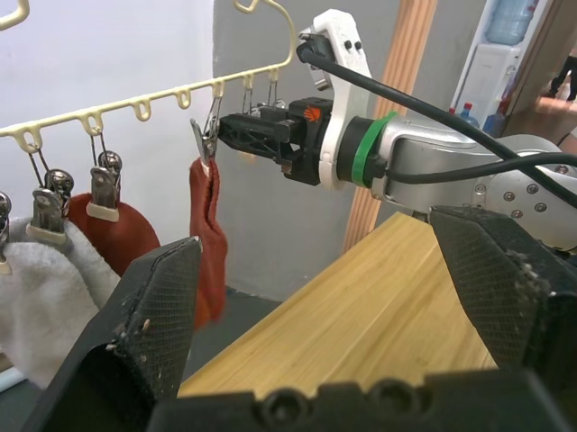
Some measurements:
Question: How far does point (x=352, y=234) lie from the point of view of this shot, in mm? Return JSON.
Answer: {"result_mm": 619}

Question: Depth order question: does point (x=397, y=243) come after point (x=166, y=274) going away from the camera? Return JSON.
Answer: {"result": true}

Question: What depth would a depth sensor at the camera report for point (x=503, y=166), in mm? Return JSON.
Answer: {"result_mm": 182}

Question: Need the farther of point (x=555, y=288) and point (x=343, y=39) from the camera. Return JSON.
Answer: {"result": "point (x=343, y=39)"}

